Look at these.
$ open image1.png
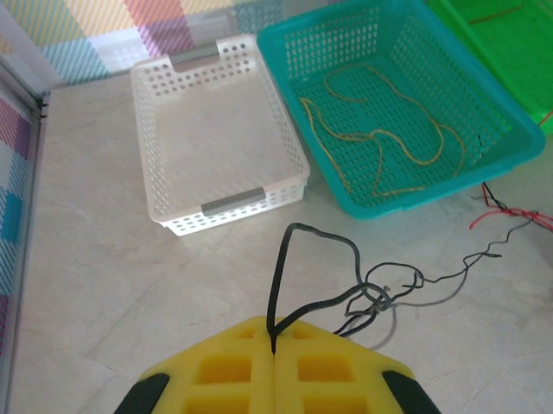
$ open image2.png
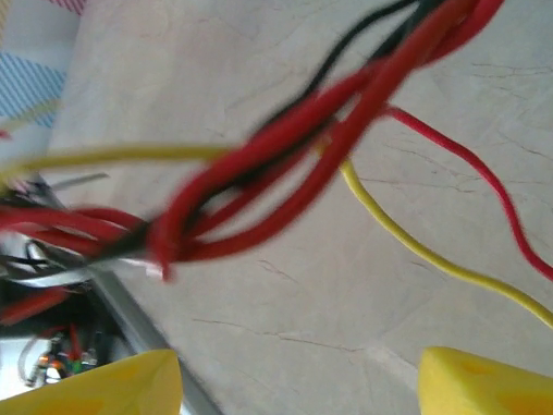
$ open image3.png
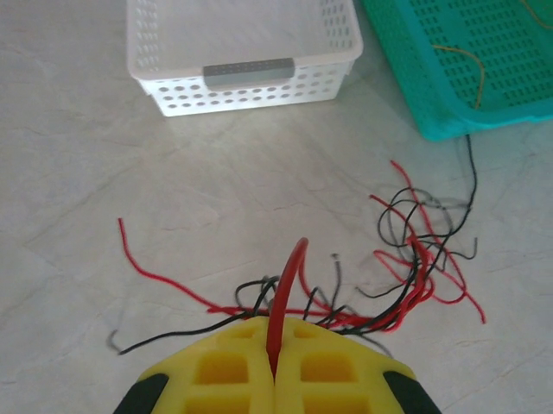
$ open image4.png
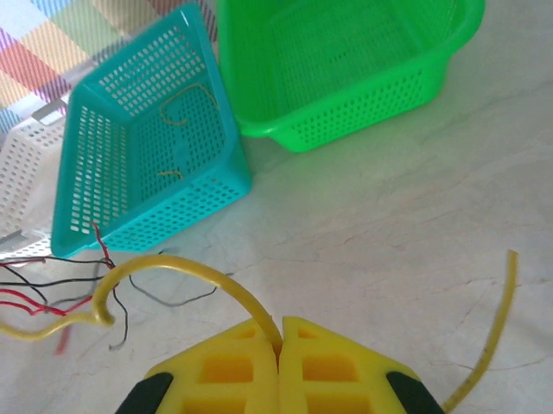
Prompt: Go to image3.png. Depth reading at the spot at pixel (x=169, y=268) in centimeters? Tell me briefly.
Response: Roughly 32.6 centimetres.

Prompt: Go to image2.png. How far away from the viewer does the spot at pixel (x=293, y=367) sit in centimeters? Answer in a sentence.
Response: The camera is 21.7 centimetres from the spot at pixel (x=293, y=367).

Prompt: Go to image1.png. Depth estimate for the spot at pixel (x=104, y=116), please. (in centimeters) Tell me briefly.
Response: Maybe 60.6 centimetres.

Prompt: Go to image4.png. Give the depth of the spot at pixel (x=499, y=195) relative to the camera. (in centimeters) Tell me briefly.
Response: About 30.6 centimetres.

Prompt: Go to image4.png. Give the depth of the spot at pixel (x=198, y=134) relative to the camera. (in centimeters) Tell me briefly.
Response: Roughly 52.9 centimetres.

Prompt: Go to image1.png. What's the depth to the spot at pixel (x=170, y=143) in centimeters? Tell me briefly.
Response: Maybe 56.1 centimetres.

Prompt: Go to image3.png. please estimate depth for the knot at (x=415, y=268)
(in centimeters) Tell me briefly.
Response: Roughly 32.8 centimetres.

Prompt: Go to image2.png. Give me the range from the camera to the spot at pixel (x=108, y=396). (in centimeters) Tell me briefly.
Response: Roughly 7.2 centimetres from the viewpoint.

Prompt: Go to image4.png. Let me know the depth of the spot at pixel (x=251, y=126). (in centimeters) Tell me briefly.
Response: Approximately 34.4 centimetres.

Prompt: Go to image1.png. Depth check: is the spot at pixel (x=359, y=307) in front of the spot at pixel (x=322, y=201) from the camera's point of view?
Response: yep

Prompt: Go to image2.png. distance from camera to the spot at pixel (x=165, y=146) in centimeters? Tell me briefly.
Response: 35.0 centimetres.

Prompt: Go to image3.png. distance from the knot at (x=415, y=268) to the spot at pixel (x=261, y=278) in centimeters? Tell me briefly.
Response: Estimated: 14.9 centimetres.

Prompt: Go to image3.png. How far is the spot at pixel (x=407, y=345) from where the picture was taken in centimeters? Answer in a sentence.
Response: Its depth is about 30.8 centimetres.

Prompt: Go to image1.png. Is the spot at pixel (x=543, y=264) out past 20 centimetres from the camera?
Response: yep

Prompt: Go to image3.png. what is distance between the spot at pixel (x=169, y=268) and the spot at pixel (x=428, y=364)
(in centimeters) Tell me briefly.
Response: approx 25.6 centimetres

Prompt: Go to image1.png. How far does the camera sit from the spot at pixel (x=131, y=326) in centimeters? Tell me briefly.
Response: Approximately 44.1 centimetres.

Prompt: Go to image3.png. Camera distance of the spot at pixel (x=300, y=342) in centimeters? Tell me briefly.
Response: 7.5 centimetres, roughly.

